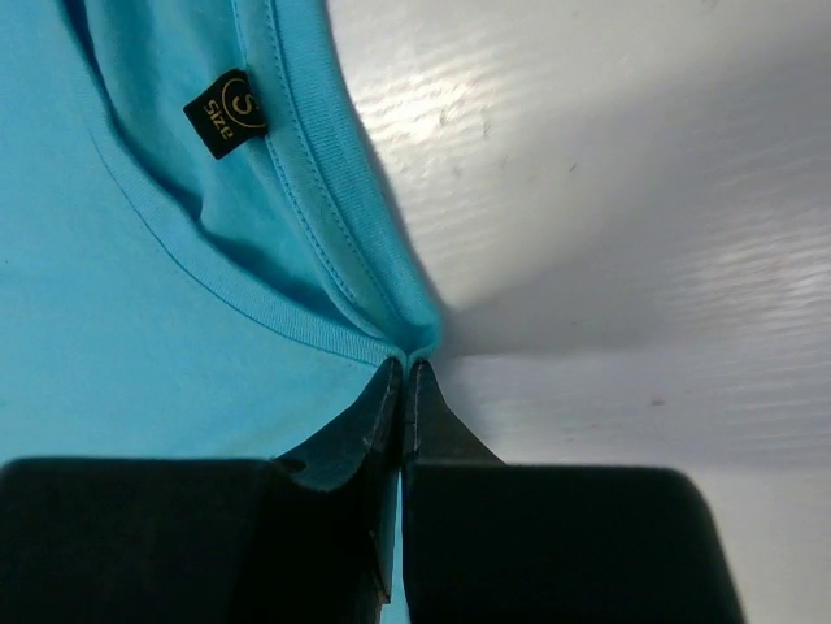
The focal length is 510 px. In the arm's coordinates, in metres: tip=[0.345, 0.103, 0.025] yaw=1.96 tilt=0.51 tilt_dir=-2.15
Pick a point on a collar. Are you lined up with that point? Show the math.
Collar: at (313, 170)
Going straight down, the gripper lands at: (416, 358)
Gap right in the image ~ -0.028 m
Gap up in the image ~ 0.056 m
Image right, in the arm's axes = (cos(yaw), sin(yaw)) = (cos(1.96), sin(1.96)) = (-0.379, 0.925)
Image up, in the arm's axes = (-sin(yaw), cos(yaw)) = (-0.925, -0.379)
Move = gap right * image right + gap up * image up = -0.028 * (-0.379, 0.925) + 0.056 * (-0.925, -0.379) = (-0.041, -0.047) m
Target = tip + move = (0.345, 0.103) + (-0.041, -0.047) = (0.304, 0.056) m
Distance to move = sqrt((-0.041)**2 + (-0.047)**2) = 0.062 m
Lined up (within 0.02 m)? 0.062 >= 0.02, so no
